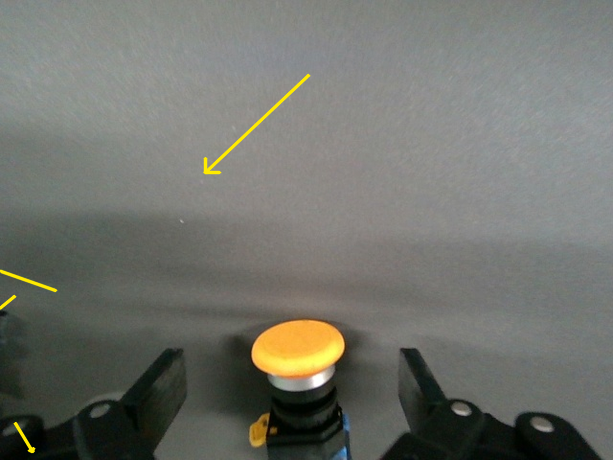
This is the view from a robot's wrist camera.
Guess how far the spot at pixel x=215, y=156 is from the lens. about 16.5 centimetres
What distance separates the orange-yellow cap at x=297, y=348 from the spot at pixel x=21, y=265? about 13.8 centimetres
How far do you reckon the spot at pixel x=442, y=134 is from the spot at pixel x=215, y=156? about 10.1 centimetres
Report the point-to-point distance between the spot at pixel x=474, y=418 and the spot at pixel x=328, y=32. about 15.2 centimetres
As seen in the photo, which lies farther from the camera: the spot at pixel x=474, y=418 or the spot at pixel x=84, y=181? the spot at pixel x=84, y=181
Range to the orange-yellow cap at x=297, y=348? about 15.2 centimetres
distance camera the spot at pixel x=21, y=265 about 17.5 centimetres
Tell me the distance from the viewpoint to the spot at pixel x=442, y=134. about 16.2 centimetres
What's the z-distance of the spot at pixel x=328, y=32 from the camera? about 15.7 centimetres
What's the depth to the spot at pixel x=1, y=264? about 17.5 centimetres
